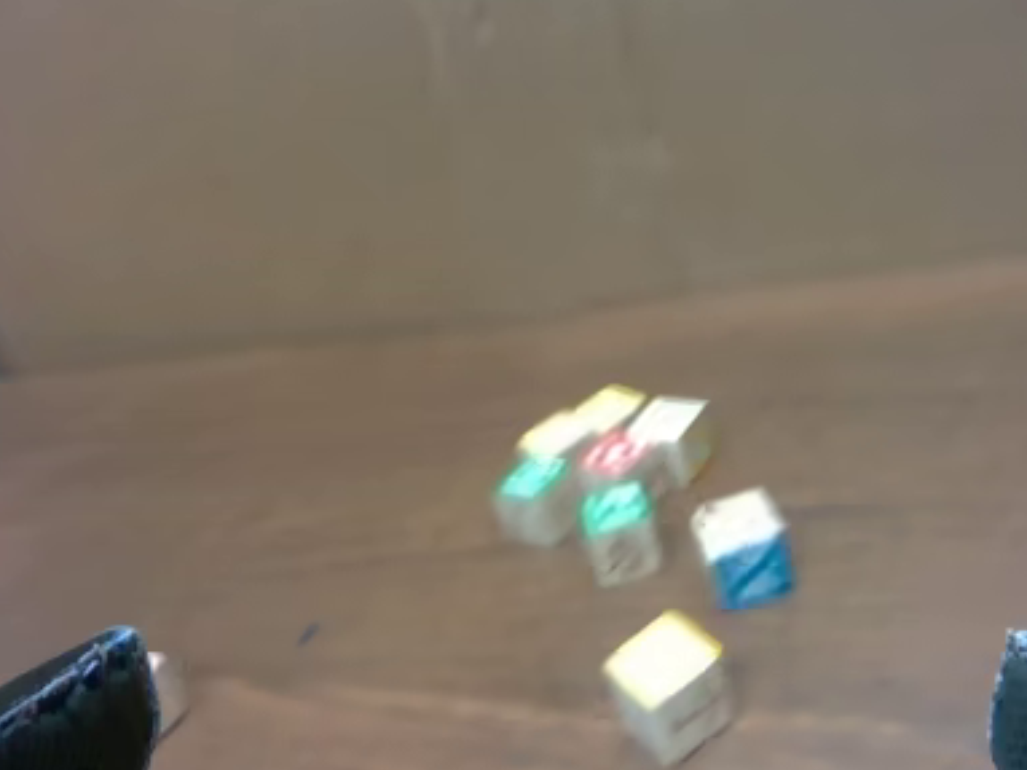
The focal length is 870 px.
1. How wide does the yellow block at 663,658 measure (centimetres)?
about 3.3 cm
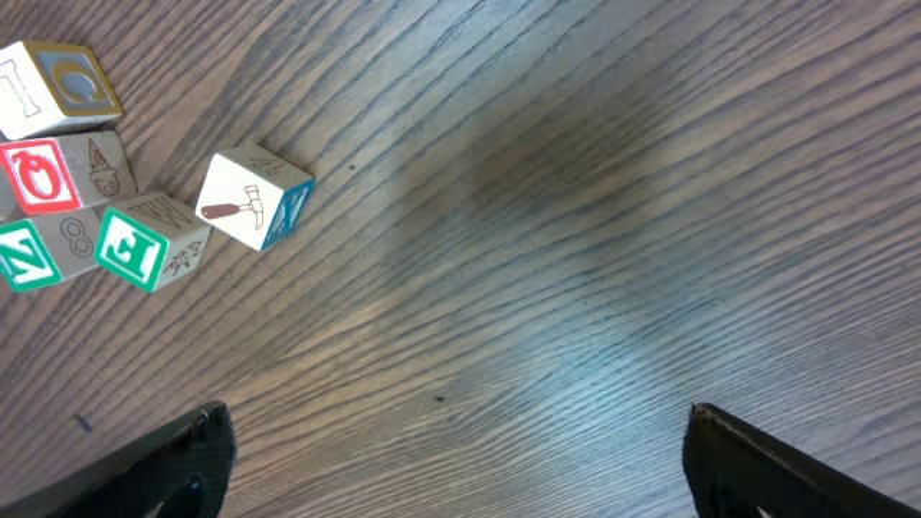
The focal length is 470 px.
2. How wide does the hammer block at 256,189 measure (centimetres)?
about 3.9 cm
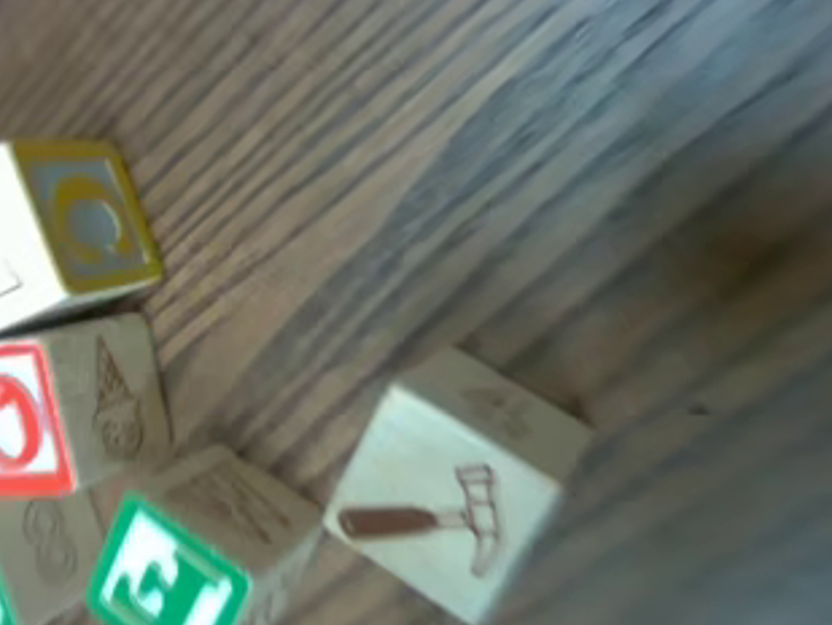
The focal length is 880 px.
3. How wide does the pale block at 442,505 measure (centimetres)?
about 3.0 cm
